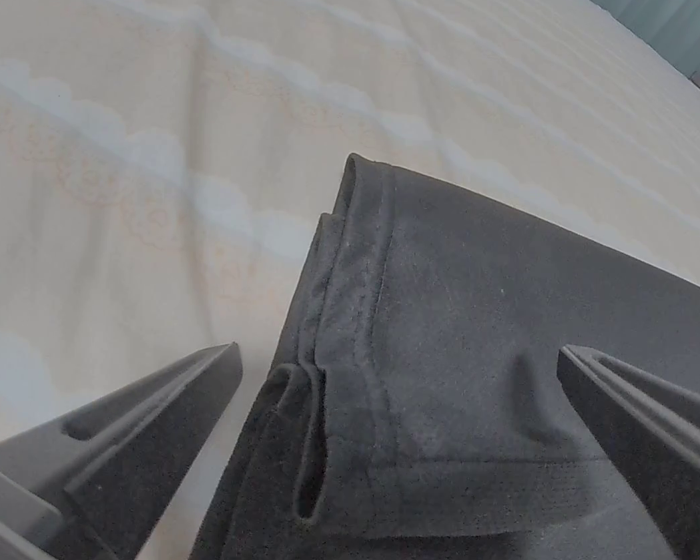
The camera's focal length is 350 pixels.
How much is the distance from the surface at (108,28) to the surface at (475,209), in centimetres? That's roughly 19.2 cm.
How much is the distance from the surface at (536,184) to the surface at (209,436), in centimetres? That's roughly 17.8 cm.
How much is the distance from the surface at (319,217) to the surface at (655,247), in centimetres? That's roughly 21.8 cm.
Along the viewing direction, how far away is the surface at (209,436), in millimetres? It's roughly 89 mm from the lens.
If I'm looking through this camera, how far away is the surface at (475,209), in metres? Around 0.138 m.
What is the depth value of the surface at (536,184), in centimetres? I'd estimate 16.2 cm.
